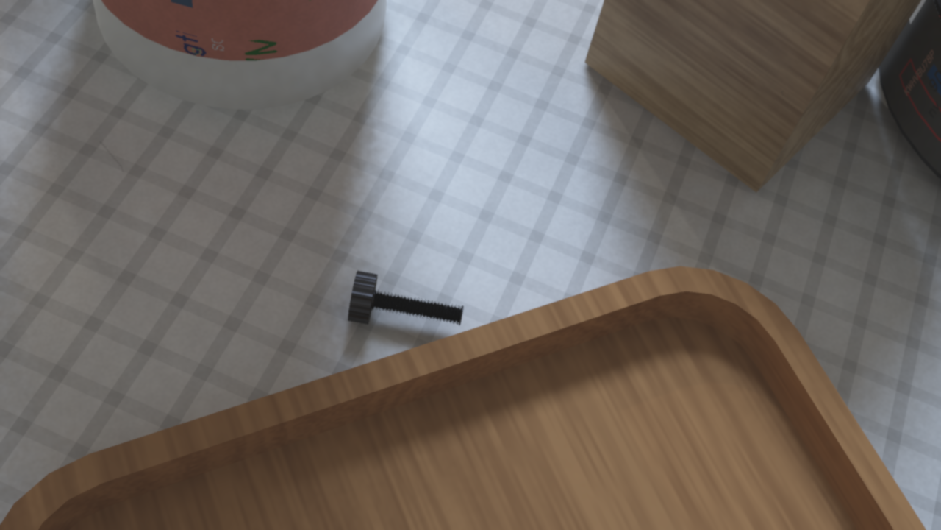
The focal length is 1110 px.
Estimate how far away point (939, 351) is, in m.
0.224
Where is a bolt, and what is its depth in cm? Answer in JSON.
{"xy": [372, 299], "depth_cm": 20.6}
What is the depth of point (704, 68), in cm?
22.8
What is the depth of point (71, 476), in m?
0.175
